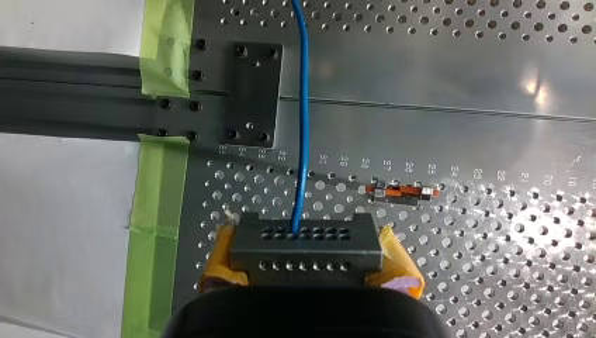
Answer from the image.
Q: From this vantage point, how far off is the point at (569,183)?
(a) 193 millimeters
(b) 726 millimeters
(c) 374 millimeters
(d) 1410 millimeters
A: c
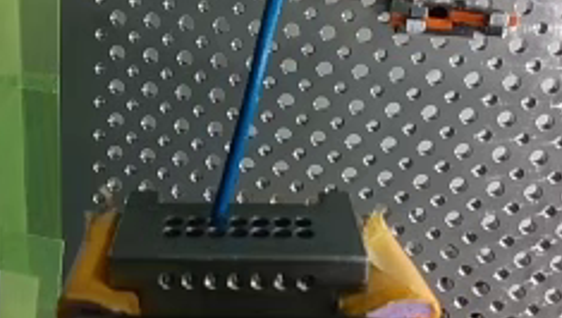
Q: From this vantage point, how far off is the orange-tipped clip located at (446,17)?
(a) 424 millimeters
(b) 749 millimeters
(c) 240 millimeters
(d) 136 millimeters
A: c
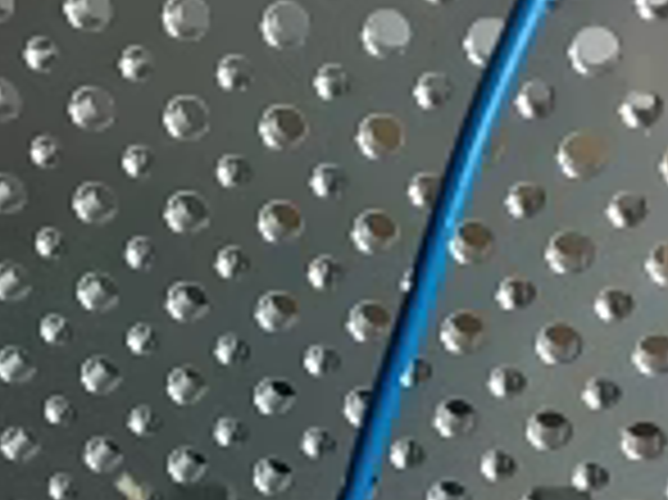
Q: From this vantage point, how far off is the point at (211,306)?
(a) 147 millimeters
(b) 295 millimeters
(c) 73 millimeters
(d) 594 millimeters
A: b
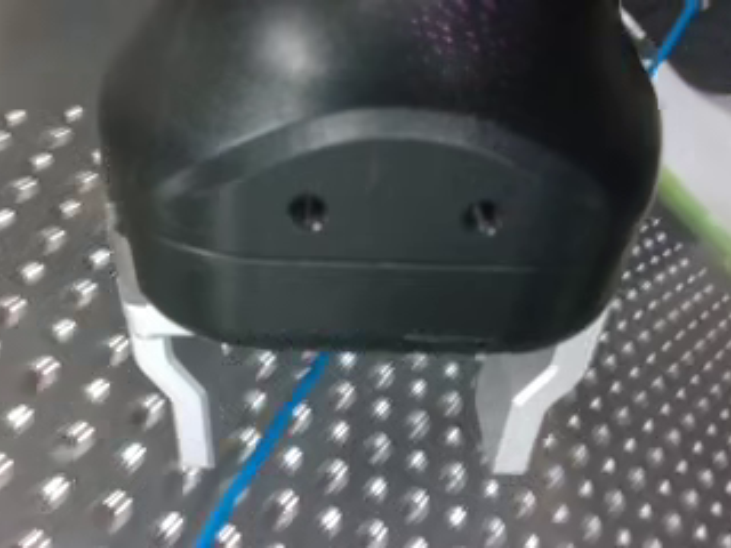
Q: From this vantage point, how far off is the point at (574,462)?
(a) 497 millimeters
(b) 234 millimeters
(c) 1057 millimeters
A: b
